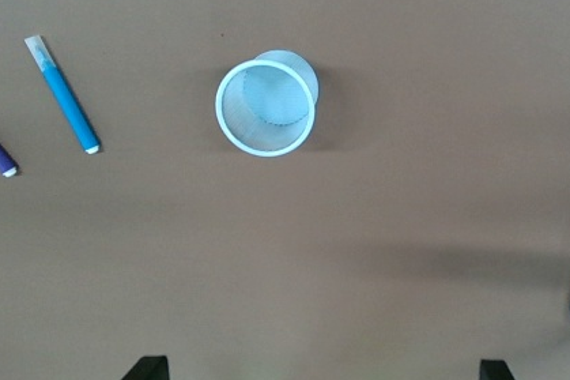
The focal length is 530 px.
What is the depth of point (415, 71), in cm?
56.3
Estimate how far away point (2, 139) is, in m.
0.591
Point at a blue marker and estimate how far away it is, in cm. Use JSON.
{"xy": [37, 45], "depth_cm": 54.9}
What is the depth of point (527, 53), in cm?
55.6
